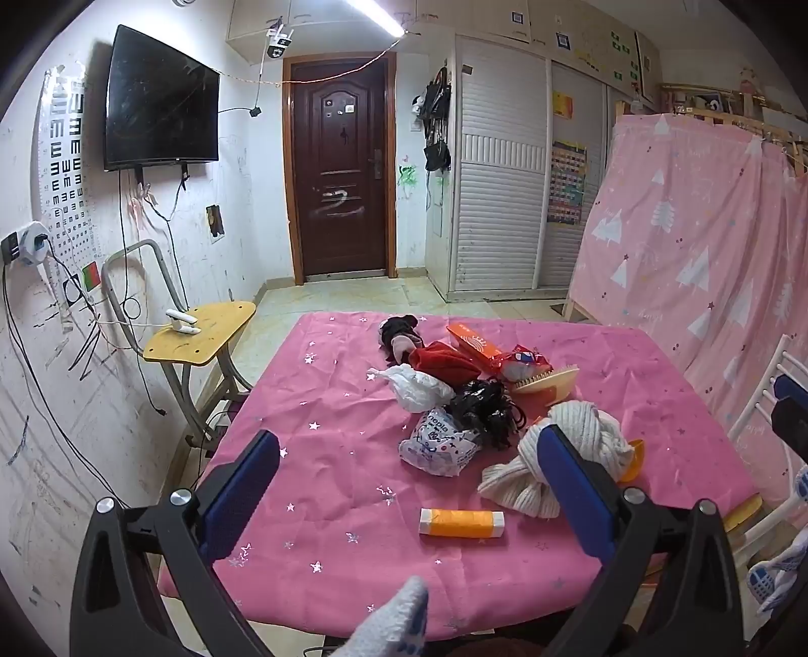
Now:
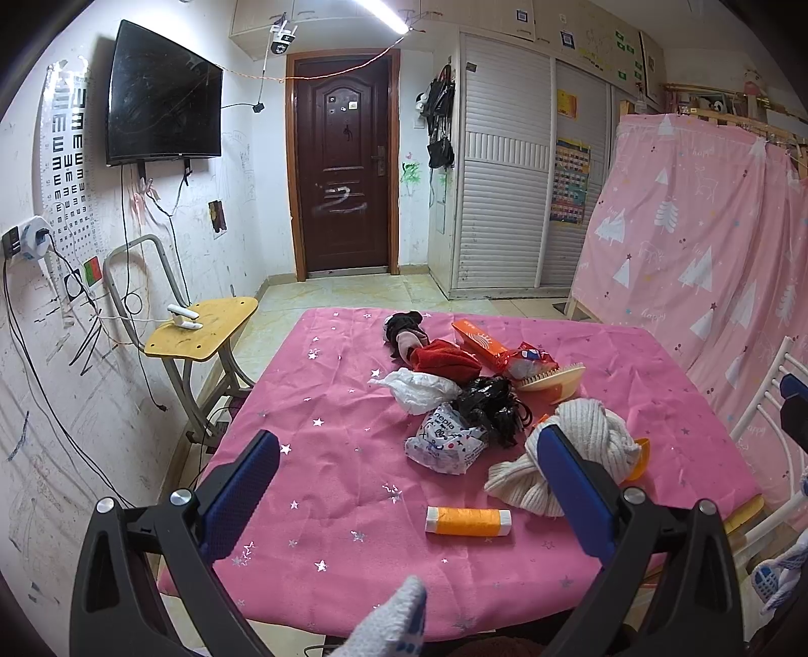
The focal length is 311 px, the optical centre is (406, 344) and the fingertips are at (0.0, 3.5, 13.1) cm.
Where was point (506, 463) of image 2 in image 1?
[500, 465]
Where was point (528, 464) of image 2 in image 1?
[521, 466]
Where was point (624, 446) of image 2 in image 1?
[617, 447]
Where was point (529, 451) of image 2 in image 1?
[522, 453]
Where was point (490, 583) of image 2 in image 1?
[482, 584]
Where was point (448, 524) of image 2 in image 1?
[442, 525]
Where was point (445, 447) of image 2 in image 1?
[438, 449]
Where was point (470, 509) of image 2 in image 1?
[463, 511]
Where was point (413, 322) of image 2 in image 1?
[408, 326]
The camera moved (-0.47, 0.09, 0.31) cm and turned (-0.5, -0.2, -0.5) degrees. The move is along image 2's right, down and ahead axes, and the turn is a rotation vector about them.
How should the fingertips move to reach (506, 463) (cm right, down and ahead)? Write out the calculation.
Match in image 1: (500, 465)
Lens distortion: small
Without the rotation = (500, 465) rotated by (0.5, 0.2, 0.5) degrees = (500, 463)
Disparity in x = 500 - 506 = -6 px, too small to triangulate
Estimated depth ~ 21.4 cm
Right of the camera ~ 7.6 cm
Down from the camera ~ 9.0 cm
Offset = (right, down, depth) - fingertips = (7.6, 9.0, 21.4) - (0.0, 3.5, 13.1) = (7.6, 5.5, 8.3) cm
Would closing now pinch that exact spot? no
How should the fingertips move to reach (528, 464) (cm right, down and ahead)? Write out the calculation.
Match in image 1: (521, 466)
Lens distortion: too large to triangulate
Estimated depth ~ 19.1 cm
Right of the camera ~ 8.4 cm
Down from the camera ~ 8.3 cm
Offset = (right, down, depth) - fingertips = (8.4, 8.3, 19.1) - (0.0, 3.5, 13.1) = (8.4, 4.8, 6.0) cm
Would closing now pinch that exact spot? no
